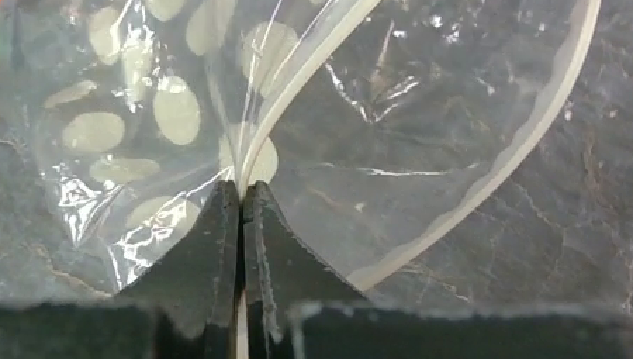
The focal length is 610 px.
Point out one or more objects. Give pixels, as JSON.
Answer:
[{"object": "zip-top bag", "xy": [218, 37]}]

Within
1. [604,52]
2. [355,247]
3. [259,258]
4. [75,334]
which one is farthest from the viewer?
[604,52]

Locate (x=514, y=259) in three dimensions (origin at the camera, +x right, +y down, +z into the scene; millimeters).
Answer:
(71, 28, 234)

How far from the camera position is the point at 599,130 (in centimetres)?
24.7

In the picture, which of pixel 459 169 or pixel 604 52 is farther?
pixel 604 52

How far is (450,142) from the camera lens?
233mm

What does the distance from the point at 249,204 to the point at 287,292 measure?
4.4 cm

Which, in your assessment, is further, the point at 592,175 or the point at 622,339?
the point at 592,175

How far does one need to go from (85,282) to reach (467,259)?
16.2 cm

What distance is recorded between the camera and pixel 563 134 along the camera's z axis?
24.9 centimetres

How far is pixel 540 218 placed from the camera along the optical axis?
0.780 feet

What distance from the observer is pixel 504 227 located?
23.9cm

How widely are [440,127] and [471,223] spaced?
39 mm

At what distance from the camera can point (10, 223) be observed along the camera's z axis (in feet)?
0.95

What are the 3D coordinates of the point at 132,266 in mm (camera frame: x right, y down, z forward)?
(-70, 33, 227)

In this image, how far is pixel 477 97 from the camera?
234 millimetres

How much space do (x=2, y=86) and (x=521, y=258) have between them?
27.5 centimetres

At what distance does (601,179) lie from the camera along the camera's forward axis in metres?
0.24
